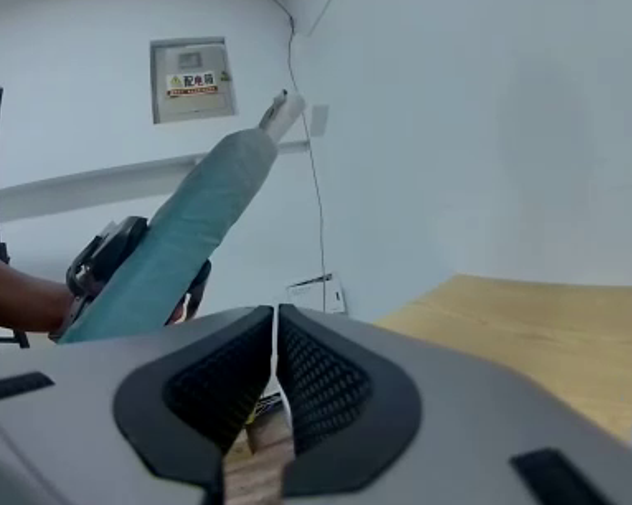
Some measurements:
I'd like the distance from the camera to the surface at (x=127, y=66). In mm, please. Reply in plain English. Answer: 859 millimetres, roughly.
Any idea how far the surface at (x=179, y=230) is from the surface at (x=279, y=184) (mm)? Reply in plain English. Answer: Best guess: 1194 millimetres.
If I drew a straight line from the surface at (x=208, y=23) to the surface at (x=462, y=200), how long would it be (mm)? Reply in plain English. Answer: Around 1641 millimetres, point to point.
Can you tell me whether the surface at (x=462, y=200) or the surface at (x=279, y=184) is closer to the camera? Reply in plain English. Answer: The surface at (x=462, y=200) is closer to the camera.
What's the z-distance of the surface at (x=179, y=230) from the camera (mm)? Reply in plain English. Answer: It's roughly 180 millimetres from the lens.
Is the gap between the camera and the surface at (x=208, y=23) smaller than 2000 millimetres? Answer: Yes
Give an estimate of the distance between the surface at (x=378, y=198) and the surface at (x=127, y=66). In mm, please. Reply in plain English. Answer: About 1507 millimetres, straight-line.
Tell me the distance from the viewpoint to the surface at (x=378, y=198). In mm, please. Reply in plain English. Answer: Somewhere near 1101 millimetres.
